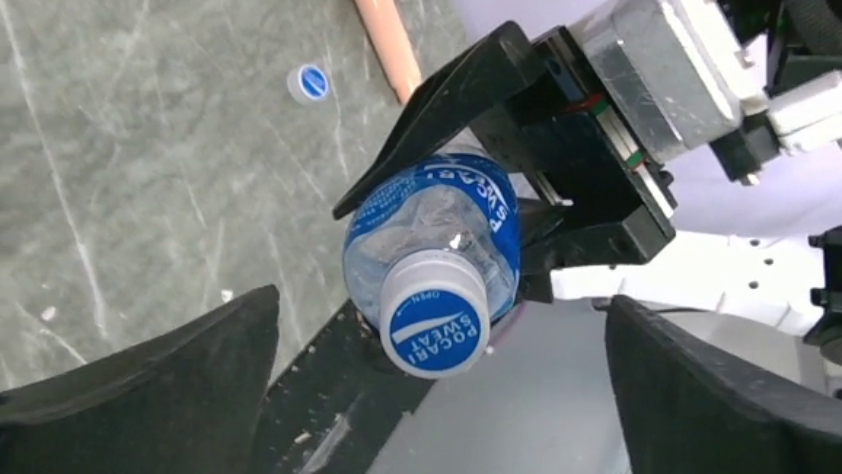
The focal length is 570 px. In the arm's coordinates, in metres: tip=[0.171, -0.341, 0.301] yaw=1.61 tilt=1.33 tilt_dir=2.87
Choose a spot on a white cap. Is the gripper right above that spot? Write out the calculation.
White cap: at (434, 307)
Where the gripper would land: (441, 301)
Offset right in the image ≈ -0.002 m
Offset up in the image ≈ -0.002 m
Image right, in the arm's axes = (cos(yaw), sin(yaw)) = (cos(1.61), sin(1.61)) = (-0.039, 0.999)
Image up, in the arm's axes = (-sin(yaw), cos(yaw)) = (-0.999, -0.039)
Move = offset right × image right + offset up × image up = -0.002 × (-0.039, 0.999) + (-0.002) × (-0.999, -0.039) = (0.002, -0.002) m
Target = tip + move = (0.171, -0.341) + (0.002, -0.002) = (0.173, -0.343) m
Distance to move = √(0.002² + (-0.002)²) = 0.003 m
Lined up (within 0.02 m)? 0.003 < 0.02, so yes
